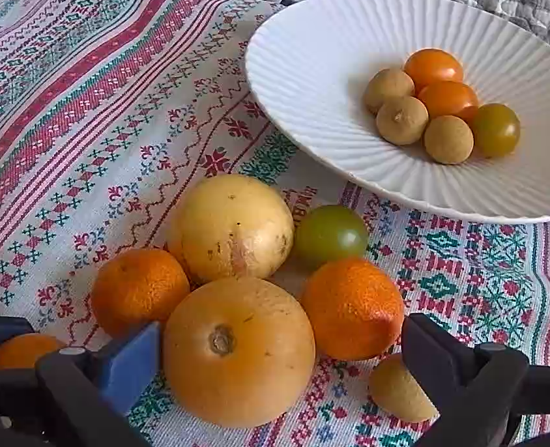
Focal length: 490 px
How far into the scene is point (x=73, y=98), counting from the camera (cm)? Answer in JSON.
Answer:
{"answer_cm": 26.7}
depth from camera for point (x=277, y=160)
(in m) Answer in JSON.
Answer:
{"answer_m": 0.248}
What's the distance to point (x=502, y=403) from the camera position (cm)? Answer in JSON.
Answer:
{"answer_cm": 7.4}
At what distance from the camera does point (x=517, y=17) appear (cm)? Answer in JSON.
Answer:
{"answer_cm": 29.8}
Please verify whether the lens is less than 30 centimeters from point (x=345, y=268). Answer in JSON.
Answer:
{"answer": true}
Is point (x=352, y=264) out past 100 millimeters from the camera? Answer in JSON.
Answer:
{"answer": true}
